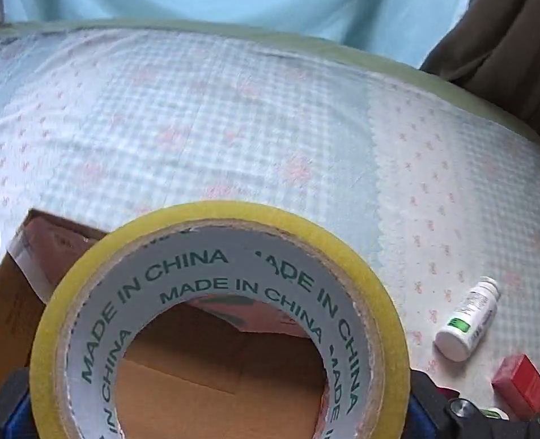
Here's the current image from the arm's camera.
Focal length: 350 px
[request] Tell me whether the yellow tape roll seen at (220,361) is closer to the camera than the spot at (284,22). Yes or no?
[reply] yes
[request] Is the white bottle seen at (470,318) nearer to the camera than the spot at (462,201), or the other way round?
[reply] the white bottle seen at (470,318)
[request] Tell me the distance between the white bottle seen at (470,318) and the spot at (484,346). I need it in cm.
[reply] 7.4cm
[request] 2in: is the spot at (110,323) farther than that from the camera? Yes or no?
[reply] yes
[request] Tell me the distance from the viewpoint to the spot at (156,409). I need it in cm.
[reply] 27.2cm
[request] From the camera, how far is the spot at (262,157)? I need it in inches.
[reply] 17.2in
